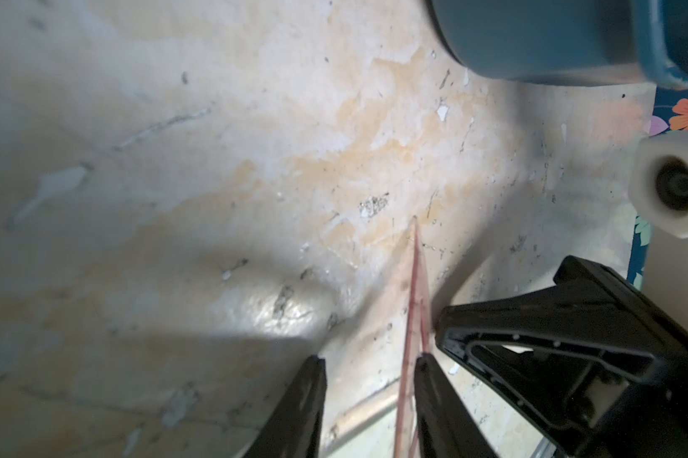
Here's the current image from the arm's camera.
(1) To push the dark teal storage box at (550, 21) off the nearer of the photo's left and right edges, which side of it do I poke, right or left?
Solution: Left.
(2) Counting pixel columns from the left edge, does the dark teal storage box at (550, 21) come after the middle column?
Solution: Yes.
